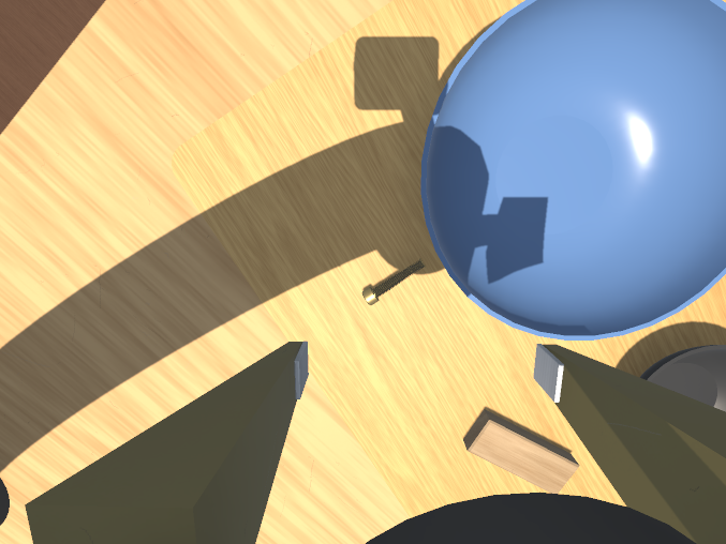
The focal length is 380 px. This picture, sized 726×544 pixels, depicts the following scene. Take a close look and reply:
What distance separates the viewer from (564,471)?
29.7 centimetres

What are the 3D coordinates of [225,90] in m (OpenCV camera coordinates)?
(-0.093, -0.123, 0.257)

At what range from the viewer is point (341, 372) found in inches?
11.82

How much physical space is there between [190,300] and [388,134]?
0.629 feet

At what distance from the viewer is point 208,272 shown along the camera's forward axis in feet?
0.934

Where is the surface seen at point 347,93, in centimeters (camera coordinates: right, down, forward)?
(-1.0, -12.0, 25.5)

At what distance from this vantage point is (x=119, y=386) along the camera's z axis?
307 mm

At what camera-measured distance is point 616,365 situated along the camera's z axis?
0.295 metres

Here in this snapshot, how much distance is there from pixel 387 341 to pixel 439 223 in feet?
0.342

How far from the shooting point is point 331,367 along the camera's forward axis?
30.0 cm

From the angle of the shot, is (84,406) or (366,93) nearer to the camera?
(366,93)

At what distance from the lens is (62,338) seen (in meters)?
0.299

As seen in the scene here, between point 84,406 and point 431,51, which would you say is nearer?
point 431,51

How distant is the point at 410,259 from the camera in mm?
279

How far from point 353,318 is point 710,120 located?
259mm

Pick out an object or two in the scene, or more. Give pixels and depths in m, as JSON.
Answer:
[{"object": "block", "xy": [520, 452], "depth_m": 0.294}, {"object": "bowl", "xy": [594, 159], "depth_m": 0.257}, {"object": "bolt", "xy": [390, 283], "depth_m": 0.275}]

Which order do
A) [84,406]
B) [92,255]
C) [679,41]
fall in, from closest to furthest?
[679,41] → [92,255] → [84,406]

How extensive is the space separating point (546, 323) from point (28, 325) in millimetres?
382
